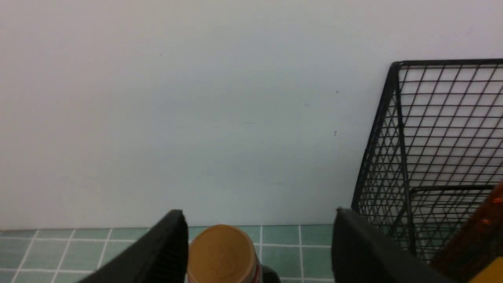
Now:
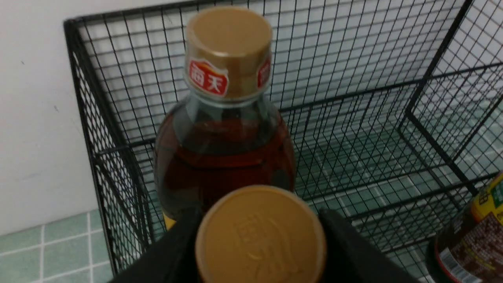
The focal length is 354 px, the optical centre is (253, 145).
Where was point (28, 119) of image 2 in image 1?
[312, 138]
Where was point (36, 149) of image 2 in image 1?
[300, 163]
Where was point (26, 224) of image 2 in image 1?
[249, 222]
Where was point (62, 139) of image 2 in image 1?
[324, 159]
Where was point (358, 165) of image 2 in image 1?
out of view
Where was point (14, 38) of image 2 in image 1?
[348, 72]
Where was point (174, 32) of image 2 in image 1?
[477, 83]
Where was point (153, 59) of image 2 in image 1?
[443, 104]
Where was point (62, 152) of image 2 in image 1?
[316, 169]
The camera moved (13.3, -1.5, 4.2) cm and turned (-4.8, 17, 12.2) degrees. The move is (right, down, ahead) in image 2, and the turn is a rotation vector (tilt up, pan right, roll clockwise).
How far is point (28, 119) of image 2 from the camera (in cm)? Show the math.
In image 1: (312, 138)
Lens distortion: small
Corrected for the turn = (312, 138) rotated by (4.8, -17, -12.2) degrees = (201, 107)
Parallax in x = 201 - 28 = 173 px
Pixels from centre = 201 - 253 = -52 px
Depth = (focal length * move right - pixels from centre * move ahead) / parallax = (354 * 13.3 - (-52) * 4.2) / 173 = (4708.2 - (-218.4)) / 173 = 4926.6 / 173 = 28.5 cm
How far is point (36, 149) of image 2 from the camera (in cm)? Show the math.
In image 1: (300, 163)
Lens distortion: small
Corrected for the turn = (300, 163) rotated by (4.8, -17, -12.2) degrees = (194, 134)
Parallax in x = 194 - 36 = 158 px
Pixels from centre = 194 - 253 = -59 px
Depth = (focal length * move right - pixels from centre * move ahead) / parallax = (354 * 13.3 - (-59) * 4.2) / 158 = (4708.2 - (-247.8)) / 158 = 4956 / 158 = 31.4 cm
